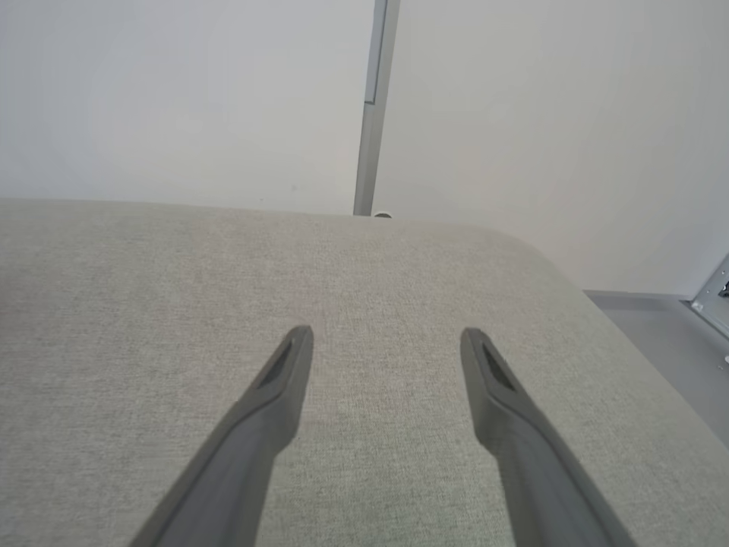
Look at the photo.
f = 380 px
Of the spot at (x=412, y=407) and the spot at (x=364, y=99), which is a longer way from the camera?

It's the spot at (x=364, y=99).

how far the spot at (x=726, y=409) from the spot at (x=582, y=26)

About 83.8 cm.

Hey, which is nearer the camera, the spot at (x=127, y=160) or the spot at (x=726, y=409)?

The nearer one is the spot at (x=127, y=160).

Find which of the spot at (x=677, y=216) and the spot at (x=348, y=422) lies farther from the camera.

It would be the spot at (x=677, y=216).

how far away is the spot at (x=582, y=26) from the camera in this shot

54.0 cm.

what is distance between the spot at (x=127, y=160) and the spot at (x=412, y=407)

Around 55.9 cm.

